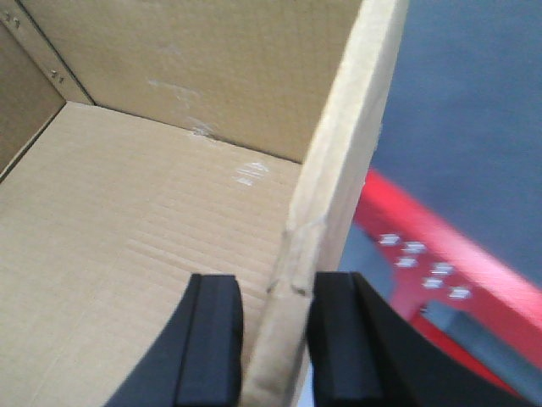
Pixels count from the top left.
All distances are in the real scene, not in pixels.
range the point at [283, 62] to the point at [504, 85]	46 centimeters
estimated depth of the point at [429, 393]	6 centimeters
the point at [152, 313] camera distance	29 centimeters
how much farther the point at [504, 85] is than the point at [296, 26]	35 centimeters
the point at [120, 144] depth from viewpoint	37 centimeters
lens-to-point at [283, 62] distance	25 centimeters
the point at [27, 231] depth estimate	33 centimeters
